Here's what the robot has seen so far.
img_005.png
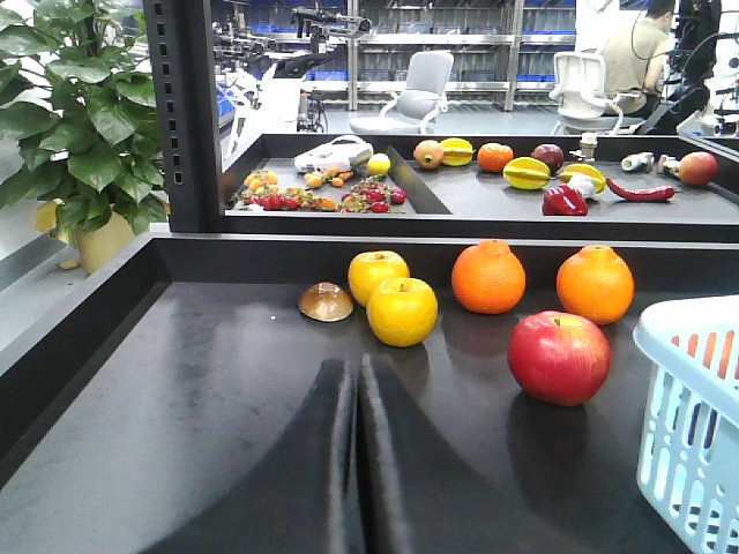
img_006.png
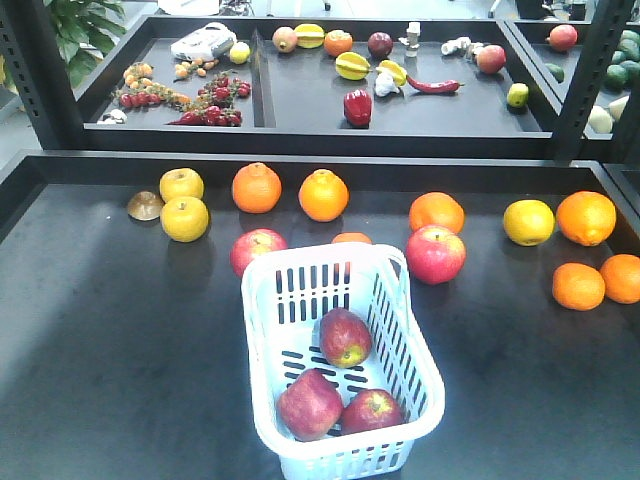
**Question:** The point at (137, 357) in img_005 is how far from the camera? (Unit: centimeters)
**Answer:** 64

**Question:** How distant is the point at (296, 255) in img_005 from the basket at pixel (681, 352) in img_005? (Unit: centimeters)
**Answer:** 54

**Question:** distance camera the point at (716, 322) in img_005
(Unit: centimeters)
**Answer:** 45

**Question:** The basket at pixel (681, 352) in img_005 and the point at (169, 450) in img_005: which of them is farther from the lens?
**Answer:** point at (169, 450) in img_005

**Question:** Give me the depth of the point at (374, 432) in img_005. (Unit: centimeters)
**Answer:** 9

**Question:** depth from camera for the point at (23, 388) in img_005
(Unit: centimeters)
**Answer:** 52

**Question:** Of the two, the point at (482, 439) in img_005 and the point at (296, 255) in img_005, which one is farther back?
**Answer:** point at (296, 255) in img_005

